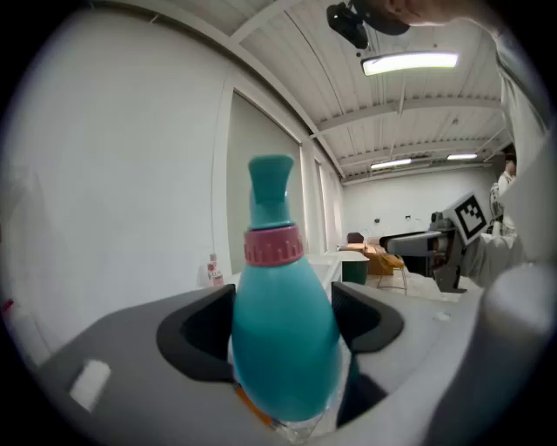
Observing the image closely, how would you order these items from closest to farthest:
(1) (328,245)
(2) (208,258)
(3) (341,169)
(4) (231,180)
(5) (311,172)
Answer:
(2) (208,258) < (4) (231,180) < (5) (311,172) < (1) (328,245) < (3) (341,169)

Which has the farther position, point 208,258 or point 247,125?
point 247,125

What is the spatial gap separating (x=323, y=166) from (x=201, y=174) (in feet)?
9.47

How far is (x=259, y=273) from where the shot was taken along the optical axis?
0.07m

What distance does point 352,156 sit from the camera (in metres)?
3.12

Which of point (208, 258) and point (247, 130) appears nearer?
point (208, 258)

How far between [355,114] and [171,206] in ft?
8.99

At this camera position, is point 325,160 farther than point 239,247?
Yes

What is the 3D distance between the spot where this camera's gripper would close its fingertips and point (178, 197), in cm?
65.0

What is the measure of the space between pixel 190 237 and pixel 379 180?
5.30m

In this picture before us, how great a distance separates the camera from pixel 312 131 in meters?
2.10

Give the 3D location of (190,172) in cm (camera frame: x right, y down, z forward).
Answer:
(-45.2, -24.9, 56.6)

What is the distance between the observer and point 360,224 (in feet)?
13.48

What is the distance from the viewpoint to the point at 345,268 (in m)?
1.38

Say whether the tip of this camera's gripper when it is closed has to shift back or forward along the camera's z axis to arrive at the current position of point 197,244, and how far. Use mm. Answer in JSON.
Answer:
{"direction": "forward", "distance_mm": 467}

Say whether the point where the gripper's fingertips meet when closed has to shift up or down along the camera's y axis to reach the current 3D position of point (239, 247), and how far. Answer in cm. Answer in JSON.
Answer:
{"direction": "down", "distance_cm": 14.2}

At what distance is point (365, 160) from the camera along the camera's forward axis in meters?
2.98

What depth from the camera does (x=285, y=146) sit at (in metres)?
1.73

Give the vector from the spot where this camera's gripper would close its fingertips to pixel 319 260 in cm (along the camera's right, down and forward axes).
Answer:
(33.1, 26.7, 94.9)

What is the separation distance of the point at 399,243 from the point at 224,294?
244 millimetres

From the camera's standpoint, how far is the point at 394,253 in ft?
0.57

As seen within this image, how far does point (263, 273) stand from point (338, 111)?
8.954ft

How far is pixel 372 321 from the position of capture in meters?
0.05

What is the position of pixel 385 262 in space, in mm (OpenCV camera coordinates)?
(1382, 528, 1397)

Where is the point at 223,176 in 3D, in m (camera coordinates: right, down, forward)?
(-0.338, -0.275, 0.729)

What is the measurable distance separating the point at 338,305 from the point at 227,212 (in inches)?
36.78

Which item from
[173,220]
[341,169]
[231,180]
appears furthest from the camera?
[341,169]
